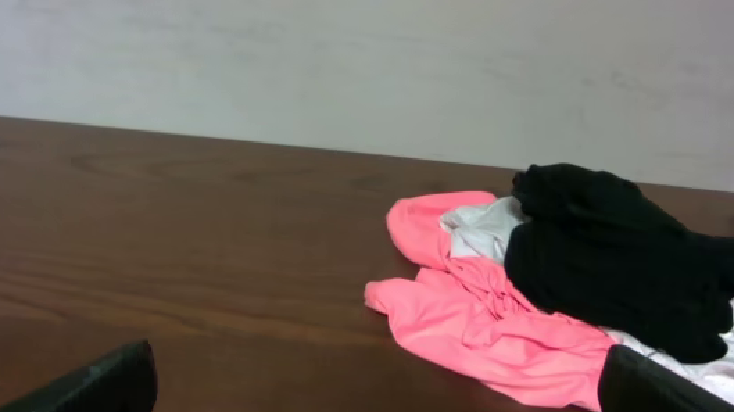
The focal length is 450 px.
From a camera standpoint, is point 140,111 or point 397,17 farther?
point 140,111

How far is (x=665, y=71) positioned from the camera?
0.550 m

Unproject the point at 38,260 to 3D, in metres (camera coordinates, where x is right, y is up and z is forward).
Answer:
(-0.269, -0.045, 0.371)

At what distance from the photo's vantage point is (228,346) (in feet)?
1.020

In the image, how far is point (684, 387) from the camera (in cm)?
7.2

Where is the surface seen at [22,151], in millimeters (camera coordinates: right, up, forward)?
(-404, 63, 534)

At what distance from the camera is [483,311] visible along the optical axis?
326 millimetres

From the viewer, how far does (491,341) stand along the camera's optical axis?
0.304 m

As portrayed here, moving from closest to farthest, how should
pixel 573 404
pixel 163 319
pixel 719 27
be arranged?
pixel 573 404
pixel 163 319
pixel 719 27

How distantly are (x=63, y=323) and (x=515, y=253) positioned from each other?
33.6cm

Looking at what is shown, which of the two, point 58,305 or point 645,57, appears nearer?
point 58,305

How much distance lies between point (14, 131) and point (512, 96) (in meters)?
0.638

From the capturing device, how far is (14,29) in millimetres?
563

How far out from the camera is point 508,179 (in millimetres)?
594

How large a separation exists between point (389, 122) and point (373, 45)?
0.100m

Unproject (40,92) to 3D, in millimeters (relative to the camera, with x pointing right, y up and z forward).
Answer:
(-429, 150, 600)

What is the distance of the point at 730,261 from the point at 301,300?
32.0 cm

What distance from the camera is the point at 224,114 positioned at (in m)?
0.603

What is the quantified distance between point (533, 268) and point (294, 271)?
0.195 meters

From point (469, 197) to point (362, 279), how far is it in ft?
0.581

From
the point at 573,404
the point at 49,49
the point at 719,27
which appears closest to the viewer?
the point at 573,404

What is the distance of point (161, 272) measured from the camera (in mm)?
372
